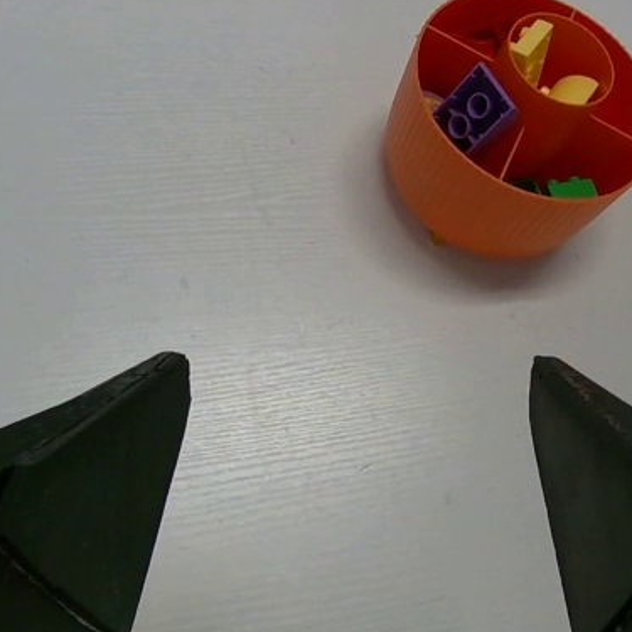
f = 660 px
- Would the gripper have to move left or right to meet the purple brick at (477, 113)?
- right
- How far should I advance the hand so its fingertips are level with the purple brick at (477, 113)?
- 0.216 m
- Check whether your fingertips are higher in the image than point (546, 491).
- yes
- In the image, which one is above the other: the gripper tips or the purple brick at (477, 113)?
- the purple brick at (477, 113)
